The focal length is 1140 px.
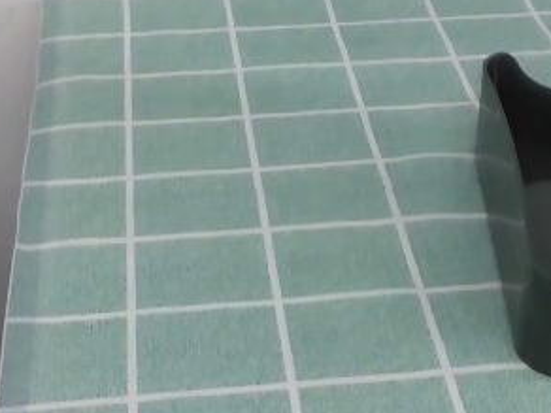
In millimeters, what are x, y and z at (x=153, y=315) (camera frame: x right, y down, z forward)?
(-43, 38, 398)

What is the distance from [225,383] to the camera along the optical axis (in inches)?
14.49

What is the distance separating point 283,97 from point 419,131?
6.8 centimetres

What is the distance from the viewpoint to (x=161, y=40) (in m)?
0.58

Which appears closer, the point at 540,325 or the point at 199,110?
the point at 540,325

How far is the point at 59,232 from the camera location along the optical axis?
0.44 meters

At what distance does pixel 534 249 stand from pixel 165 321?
12.9cm

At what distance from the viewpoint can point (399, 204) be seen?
0.45 metres

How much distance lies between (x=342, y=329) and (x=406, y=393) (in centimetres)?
3.8

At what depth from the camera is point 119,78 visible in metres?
0.55

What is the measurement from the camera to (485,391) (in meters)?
0.36

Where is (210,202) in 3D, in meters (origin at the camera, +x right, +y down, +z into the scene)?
(-0.026, -0.001, 0.457)

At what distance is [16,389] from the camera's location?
0.37 metres

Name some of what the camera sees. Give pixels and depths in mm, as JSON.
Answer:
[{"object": "bench", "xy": [287, 395], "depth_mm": 363}]

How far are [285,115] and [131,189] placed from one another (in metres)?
0.09

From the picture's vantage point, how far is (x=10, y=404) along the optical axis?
1.188 ft
